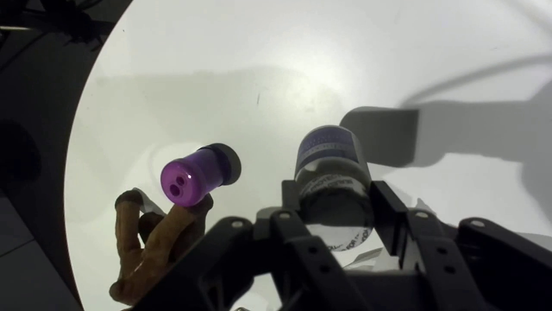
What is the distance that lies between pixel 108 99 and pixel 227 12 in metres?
0.185

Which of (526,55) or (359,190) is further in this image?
(526,55)

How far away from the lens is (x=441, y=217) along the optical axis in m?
0.266

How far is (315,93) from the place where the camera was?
0.273 m

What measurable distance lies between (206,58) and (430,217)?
24.8 centimetres

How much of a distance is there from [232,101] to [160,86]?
0.087 meters

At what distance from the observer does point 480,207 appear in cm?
25.2

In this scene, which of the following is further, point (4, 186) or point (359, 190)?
point (4, 186)

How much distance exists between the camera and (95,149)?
0.403m

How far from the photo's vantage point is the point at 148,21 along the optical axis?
0.314 m

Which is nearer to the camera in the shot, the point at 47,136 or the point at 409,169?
the point at 409,169

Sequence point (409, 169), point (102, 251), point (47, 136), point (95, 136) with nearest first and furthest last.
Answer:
point (409, 169)
point (95, 136)
point (102, 251)
point (47, 136)

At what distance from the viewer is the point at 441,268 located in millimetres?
89

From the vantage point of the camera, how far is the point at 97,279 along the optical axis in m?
0.494

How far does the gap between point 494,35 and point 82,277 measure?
0.614 meters

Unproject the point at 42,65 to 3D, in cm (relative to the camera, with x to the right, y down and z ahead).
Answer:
(-110.3, -43.0, 148.1)

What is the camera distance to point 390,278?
94 millimetres

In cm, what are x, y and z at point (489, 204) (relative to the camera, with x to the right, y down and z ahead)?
(16.6, 3.7, 24.9)

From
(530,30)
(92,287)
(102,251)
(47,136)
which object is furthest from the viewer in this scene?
(47,136)

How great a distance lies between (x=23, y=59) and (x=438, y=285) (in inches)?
77.42

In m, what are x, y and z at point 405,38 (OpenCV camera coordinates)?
(0.094, -0.088, 0.235)

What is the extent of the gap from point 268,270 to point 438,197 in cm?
19.6

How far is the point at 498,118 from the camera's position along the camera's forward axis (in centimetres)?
22.9
